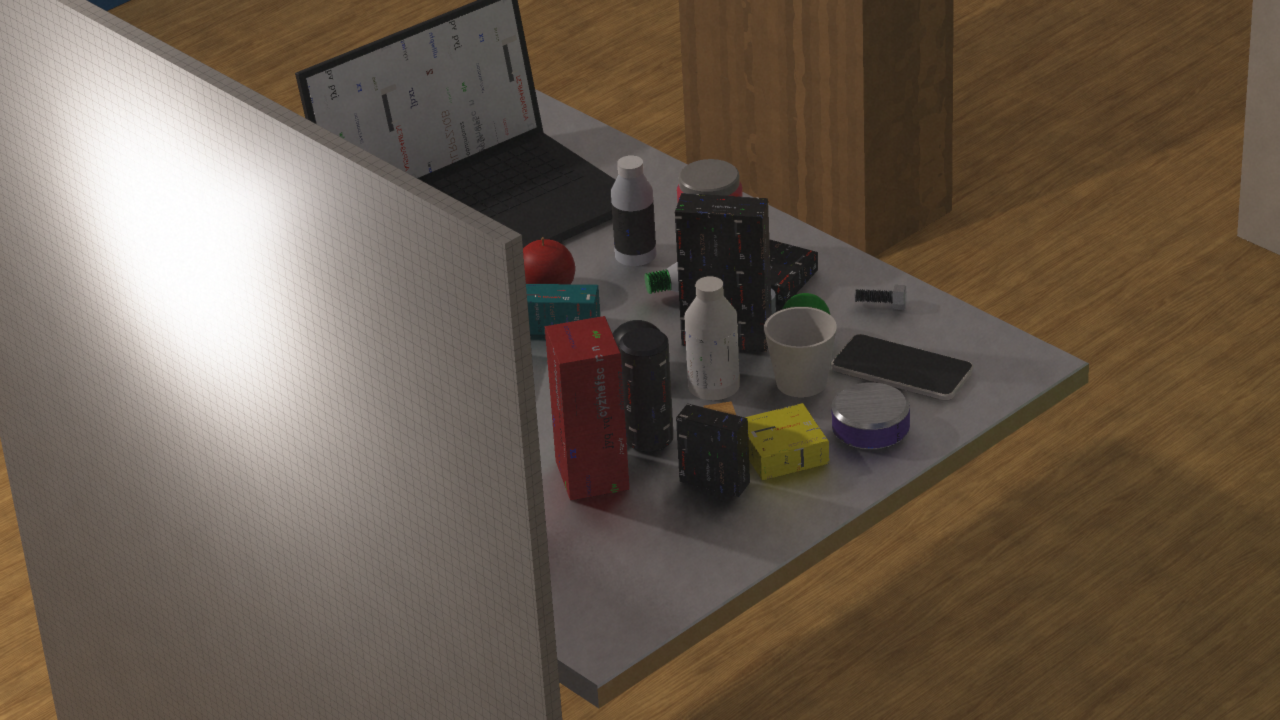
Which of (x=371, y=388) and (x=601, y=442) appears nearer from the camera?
(x=371, y=388)

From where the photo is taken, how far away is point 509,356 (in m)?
2.897

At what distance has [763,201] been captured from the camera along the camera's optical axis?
3.576 meters

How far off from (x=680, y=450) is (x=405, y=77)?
72.7 centimetres

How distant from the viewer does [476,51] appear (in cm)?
396.4

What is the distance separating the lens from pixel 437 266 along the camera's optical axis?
292.1 cm

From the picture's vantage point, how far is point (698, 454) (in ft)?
11.243

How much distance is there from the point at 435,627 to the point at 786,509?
42.2 centimetres

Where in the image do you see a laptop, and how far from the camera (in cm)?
(461,120), 397.8 cm

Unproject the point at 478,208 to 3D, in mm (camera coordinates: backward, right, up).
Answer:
(-3912, -196, 184)

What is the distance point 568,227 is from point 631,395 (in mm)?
454

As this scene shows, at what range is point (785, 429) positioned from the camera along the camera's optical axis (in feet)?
11.409

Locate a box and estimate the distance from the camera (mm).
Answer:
(785,442), 3458 mm

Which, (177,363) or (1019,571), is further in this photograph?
(1019,571)

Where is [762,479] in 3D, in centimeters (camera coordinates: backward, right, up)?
(-345.5, 13.1, -12.8)

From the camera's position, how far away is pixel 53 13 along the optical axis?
10.669 ft

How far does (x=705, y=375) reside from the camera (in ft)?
11.694

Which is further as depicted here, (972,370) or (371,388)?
(972,370)

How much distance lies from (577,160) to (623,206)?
0.243 metres
